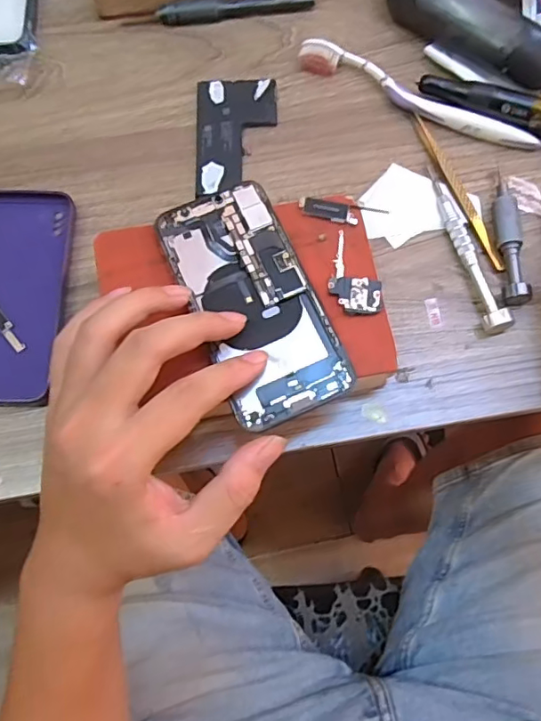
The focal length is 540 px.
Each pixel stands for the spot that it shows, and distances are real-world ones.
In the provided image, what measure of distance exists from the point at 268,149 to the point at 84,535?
280 mm

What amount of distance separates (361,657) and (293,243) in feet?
1.41

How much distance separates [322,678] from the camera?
0.46 metres

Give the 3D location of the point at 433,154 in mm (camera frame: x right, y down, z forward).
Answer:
(114, -144, 379)

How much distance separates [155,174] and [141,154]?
19 mm

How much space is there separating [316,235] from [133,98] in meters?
0.19

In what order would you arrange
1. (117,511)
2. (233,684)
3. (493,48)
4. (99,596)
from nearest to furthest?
(117,511) → (99,596) → (493,48) → (233,684)

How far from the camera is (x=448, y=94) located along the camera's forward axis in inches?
15.08

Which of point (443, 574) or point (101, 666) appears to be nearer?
point (101, 666)

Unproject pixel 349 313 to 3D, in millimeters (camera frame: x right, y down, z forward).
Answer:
(45, -26, 308)

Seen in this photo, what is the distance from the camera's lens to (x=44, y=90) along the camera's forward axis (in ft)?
1.31

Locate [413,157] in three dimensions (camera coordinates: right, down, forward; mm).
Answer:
(101, -144, 384)

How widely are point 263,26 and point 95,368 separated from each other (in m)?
0.31

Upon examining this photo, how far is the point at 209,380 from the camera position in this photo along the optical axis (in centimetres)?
26.8

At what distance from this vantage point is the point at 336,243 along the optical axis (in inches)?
12.71

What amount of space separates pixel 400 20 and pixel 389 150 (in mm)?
107

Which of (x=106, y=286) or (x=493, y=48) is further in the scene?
(x=493, y=48)

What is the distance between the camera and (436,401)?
338 mm

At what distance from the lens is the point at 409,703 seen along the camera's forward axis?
42.4 centimetres

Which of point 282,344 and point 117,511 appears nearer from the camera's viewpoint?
point 117,511

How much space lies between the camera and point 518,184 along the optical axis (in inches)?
14.88

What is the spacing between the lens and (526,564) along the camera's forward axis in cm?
47.4

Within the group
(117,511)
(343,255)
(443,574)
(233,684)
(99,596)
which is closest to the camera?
(117,511)
